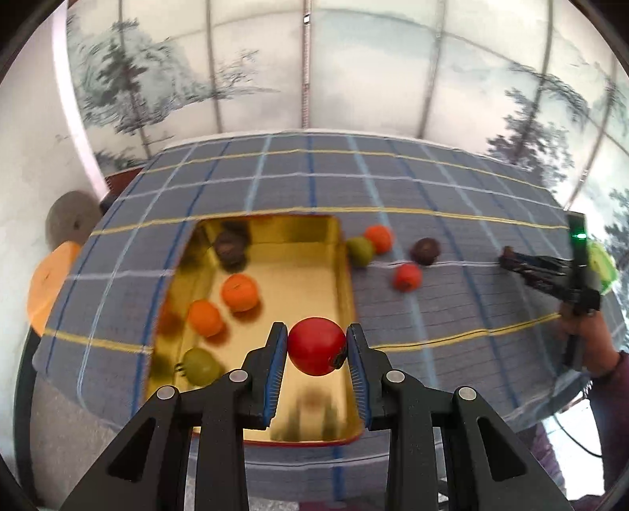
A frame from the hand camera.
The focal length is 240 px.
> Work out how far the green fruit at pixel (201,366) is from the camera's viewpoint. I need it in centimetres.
18.1 cm.
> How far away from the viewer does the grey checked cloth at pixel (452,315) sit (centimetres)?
25.1 cm.
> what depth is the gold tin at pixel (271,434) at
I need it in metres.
0.171 m.
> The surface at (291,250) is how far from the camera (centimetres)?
31.3 cm.
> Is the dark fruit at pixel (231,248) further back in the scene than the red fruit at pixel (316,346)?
Yes.
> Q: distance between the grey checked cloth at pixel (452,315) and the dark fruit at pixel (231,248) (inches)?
10.9 in.
